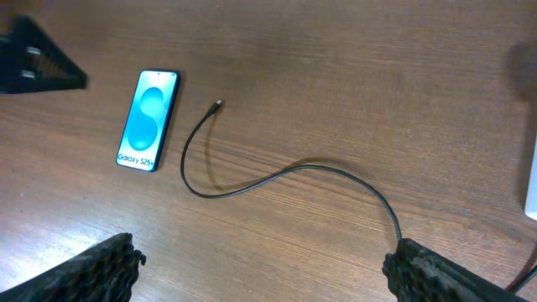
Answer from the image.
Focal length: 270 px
Measure the gap from the fingertips to the phone @ column 155, row 92. [mm]
Around 396 mm.
